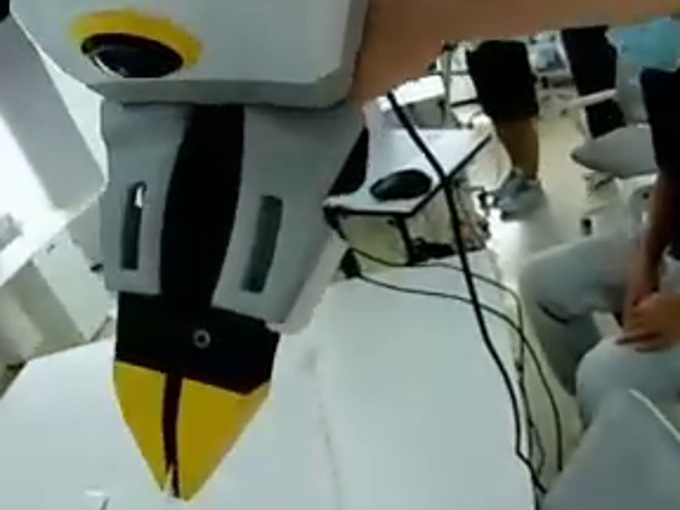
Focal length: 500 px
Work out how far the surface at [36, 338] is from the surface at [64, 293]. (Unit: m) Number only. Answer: 0.51
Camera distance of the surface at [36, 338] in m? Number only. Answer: 3.06
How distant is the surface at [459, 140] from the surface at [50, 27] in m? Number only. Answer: 0.92
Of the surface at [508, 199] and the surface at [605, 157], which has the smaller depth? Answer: surface at [605, 157]
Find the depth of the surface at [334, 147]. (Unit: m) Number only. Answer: 0.13
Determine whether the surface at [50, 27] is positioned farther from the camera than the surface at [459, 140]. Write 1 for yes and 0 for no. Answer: 0
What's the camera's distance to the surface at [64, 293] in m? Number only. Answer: 2.93
